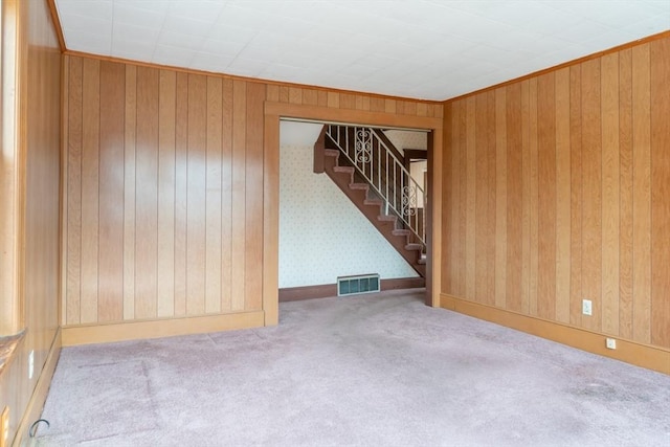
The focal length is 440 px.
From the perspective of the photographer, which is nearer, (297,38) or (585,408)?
(585,408)

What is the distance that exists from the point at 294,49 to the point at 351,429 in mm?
2765

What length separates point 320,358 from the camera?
3.36m

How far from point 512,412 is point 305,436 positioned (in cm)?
117

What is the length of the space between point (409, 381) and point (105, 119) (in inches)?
127

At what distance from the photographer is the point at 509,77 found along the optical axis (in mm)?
4160

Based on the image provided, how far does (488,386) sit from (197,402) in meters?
1.81

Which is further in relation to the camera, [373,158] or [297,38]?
[373,158]

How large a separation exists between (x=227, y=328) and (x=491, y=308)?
267cm

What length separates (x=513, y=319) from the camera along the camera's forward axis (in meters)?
4.27

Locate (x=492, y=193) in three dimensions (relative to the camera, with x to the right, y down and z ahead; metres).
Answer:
(1.63, -0.31, 4.53)

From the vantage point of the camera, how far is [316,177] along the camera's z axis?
19.6 feet

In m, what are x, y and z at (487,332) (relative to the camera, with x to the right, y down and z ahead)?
(1.44, 1.03, 4.13)

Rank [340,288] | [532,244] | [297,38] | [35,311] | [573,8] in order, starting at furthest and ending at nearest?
1. [340,288]
2. [532,244]
3. [297,38]
4. [573,8]
5. [35,311]

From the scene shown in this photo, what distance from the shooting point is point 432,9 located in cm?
275

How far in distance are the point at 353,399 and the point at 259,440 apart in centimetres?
67

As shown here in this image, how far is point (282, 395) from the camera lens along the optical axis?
2.66m

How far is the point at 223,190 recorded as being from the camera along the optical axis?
418cm

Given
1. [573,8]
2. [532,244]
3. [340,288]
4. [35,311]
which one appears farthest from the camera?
[340,288]

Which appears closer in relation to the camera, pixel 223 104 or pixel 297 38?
pixel 297 38

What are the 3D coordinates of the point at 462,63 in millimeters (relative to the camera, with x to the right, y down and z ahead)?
(1096, -1380, 3762)

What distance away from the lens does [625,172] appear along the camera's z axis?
10.9 feet

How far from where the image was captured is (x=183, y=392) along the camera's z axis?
271cm
